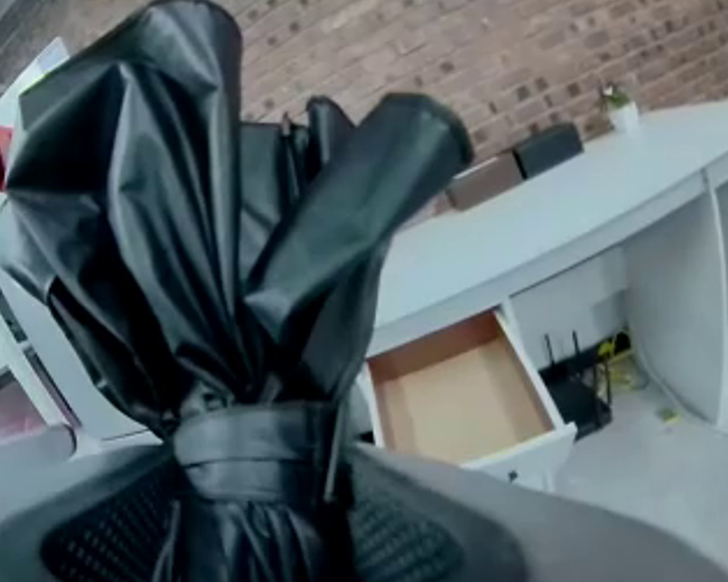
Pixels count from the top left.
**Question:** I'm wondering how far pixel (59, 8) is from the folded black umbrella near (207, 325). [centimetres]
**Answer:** 180.8 cm

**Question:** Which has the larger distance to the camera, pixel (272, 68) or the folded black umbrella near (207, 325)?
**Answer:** pixel (272, 68)

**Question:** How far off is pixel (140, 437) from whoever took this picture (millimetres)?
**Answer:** 683 mm

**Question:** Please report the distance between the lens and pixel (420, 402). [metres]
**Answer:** 0.746 m

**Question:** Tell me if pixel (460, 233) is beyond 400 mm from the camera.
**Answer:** yep

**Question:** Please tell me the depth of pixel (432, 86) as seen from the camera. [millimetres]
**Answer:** 1023 mm

